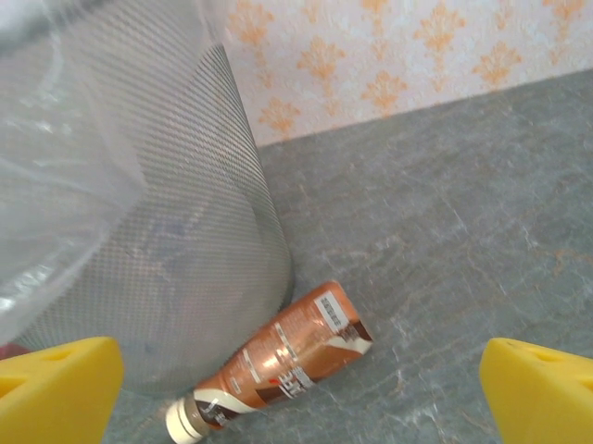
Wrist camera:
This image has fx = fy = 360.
Question: Can you tell how far the surface at column 542, row 212 is from the camera in millimeters?
Answer: 337 mm.

Question: In terms of distance to the camera, which is greater: the surface at column 560, row 204 or the surface at column 503, row 112?
Answer: The surface at column 503, row 112.

Question: How far off is the surface at column 150, row 240 from whoever took this picture in millimeters?
Answer: 169 mm.

Question: Find which of the surface at column 385, row 400 and the surface at column 545, row 235 lies farther from the camera.
Answer: The surface at column 545, row 235.

